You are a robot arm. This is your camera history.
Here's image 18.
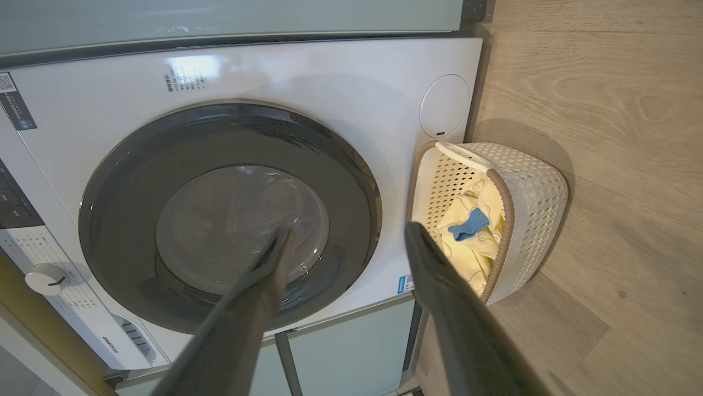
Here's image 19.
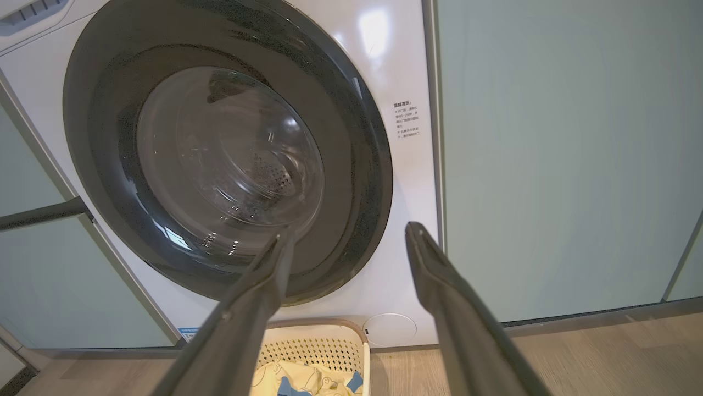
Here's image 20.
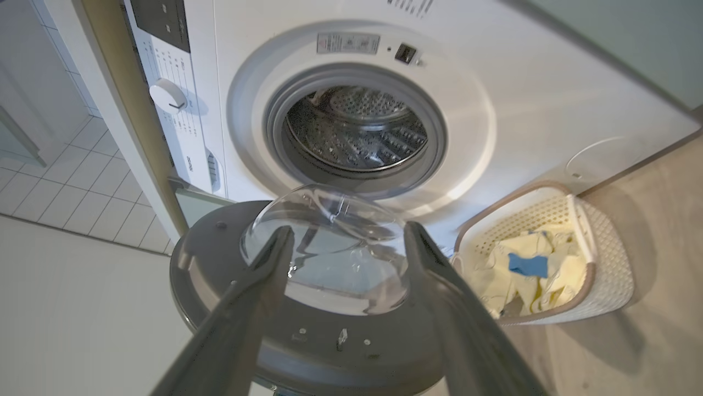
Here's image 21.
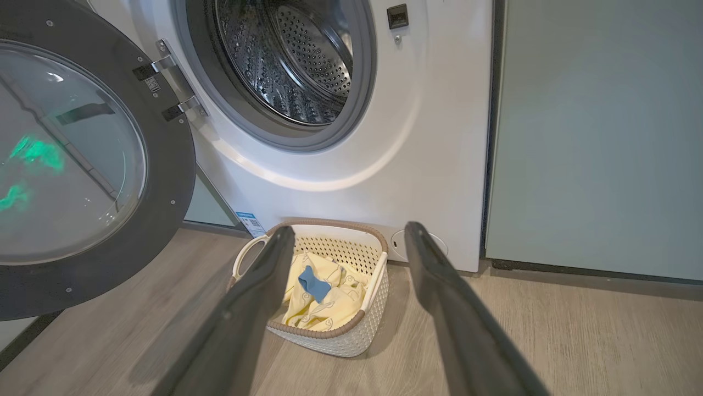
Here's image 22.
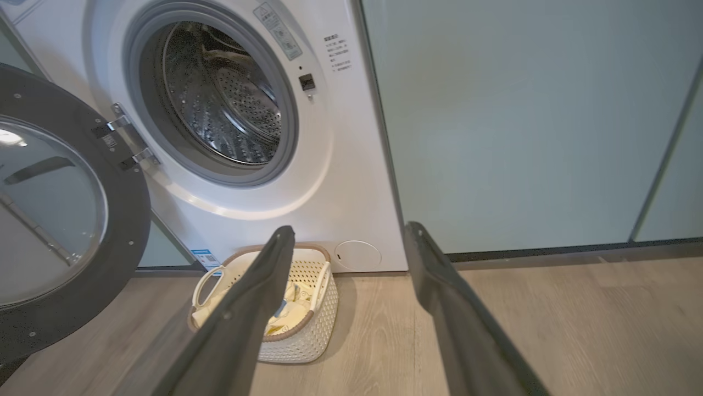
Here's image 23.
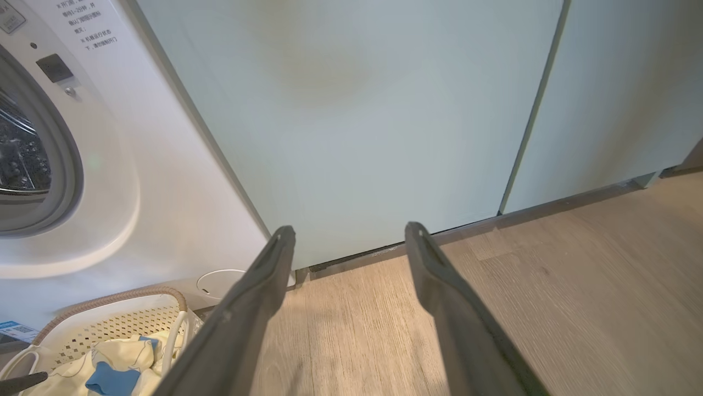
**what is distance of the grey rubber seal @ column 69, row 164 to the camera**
0.302 meters.

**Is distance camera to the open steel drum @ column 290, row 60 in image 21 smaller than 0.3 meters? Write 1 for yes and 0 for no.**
0

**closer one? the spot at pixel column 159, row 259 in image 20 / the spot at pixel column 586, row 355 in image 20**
The spot at pixel column 586, row 355 in image 20.

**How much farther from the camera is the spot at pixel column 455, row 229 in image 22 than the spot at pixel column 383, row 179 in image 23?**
0.139 meters.

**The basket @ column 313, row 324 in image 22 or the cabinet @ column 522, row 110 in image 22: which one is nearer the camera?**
The cabinet.

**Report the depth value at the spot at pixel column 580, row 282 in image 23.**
0.495 meters.

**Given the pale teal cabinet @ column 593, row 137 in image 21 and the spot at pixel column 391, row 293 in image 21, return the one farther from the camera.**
The spot at pixel column 391, row 293 in image 21.

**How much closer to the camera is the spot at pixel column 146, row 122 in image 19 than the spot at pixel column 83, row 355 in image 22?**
0.364 meters.

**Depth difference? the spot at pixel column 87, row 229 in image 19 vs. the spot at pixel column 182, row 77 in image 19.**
0.133 meters.

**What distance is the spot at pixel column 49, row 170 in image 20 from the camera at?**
0.979 meters.

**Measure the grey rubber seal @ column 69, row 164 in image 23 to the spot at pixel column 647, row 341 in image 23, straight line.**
0.864 meters.

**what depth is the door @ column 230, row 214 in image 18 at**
0.462 meters.

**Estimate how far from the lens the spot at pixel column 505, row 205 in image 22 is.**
0.487 meters.

